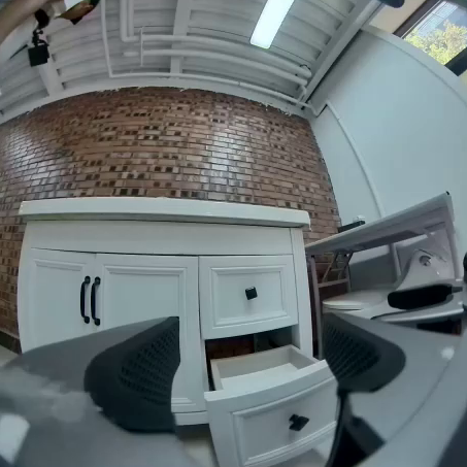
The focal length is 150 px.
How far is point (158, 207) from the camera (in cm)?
36.8
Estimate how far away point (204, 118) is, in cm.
112.4
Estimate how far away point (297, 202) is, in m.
1.140
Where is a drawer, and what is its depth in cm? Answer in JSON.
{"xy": [232, 311], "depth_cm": 39.3}
